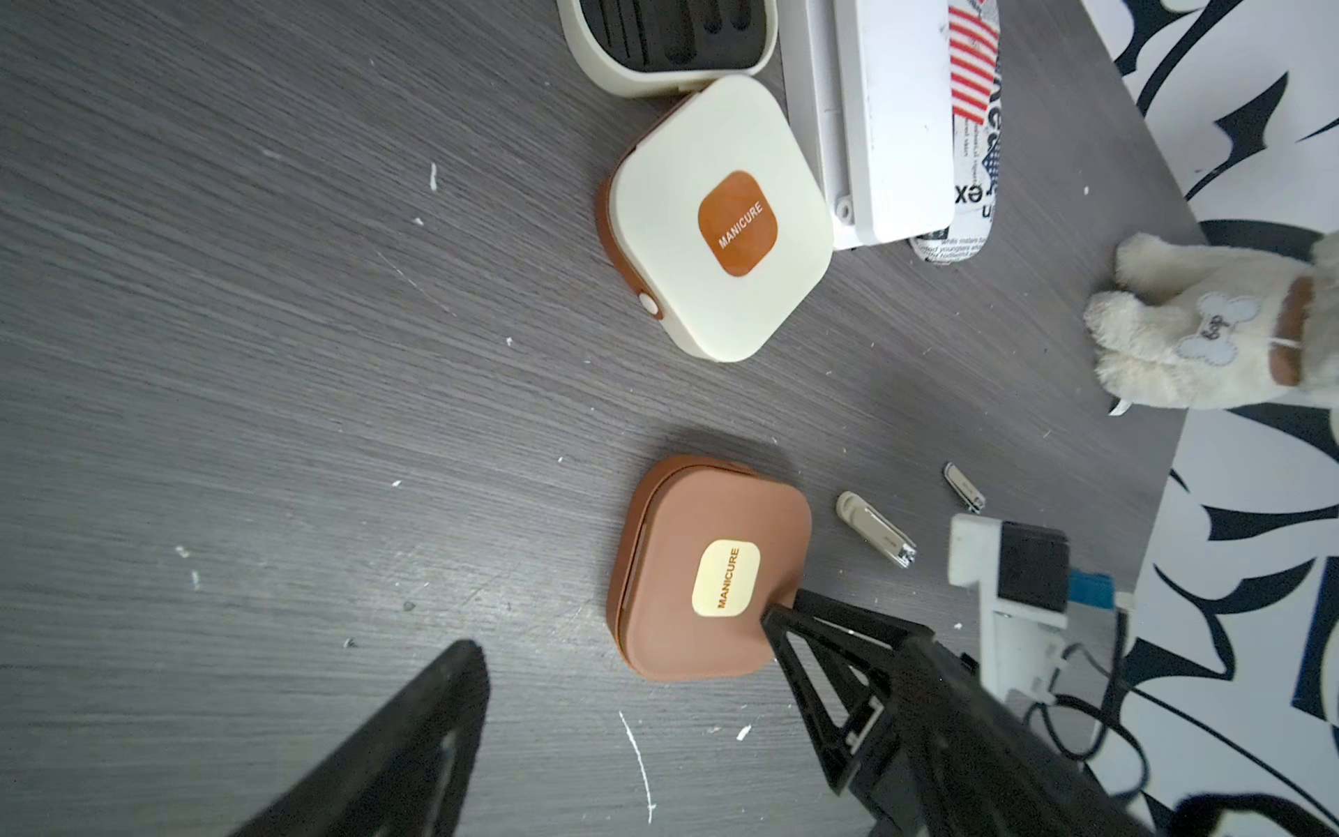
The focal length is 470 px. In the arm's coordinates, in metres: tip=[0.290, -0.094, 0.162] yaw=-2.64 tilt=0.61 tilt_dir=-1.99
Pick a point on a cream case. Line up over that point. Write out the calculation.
Cream case: at (713, 224)
Spot straight below the gripper: (531, 485)
Offset right in the image ≈ 0.081 m
Offset up in the image ≈ 0.114 m
Image right, in the arm's axes = (cos(yaw), sin(yaw)) = (cos(-2.64), sin(-2.64)) = (-0.877, -0.481)
Image up, in the arm's axes = (-sin(yaw), cos(yaw)) = (0.481, -0.877)
Move = offset right × image right + offset up × image up = 0.081 × (-0.877, -0.481) + 0.114 × (0.481, -0.877) = (-0.016, -0.139) m
Target = tip + move = (0.290, -0.094) + (-0.016, -0.139) = (0.274, -0.233) m
Length of the move = √((-0.016)² + (-0.139)²) = 0.140 m
Lined up to begin with (within 0.02 m)? 0.140 ≥ 0.02, so no
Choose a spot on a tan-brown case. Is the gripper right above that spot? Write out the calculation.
Tan-brown case: at (704, 503)
Spot straight below the gripper: (531, 485)
Offset right in the image ≈ 0.083 m
Offset up in the image ≈ -0.016 m
Image right, in the arm's axes = (cos(yaw), sin(yaw)) = (cos(-2.64), sin(-2.64)) = (-0.877, -0.481)
Image up, in the arm's axes = (-sin(yaw), cos(yaw)) = (0.481, -0.877)
Move = offset right × image right + offset up × image up = 0.083 × (-0.877, -0.481) + (-0.016) × (0.481, -0.877) = (-0.080, -0.026) m
Target = tip + move = (0.290, -0.094) + (-0.080, -0.026) = (0.210, -0.120) m
Length of the move = √((-0.080)² + (-0.026)²) = 0.084 m
Lined up (within 0.02 m)? 0.084 ≥ 0.02, so no
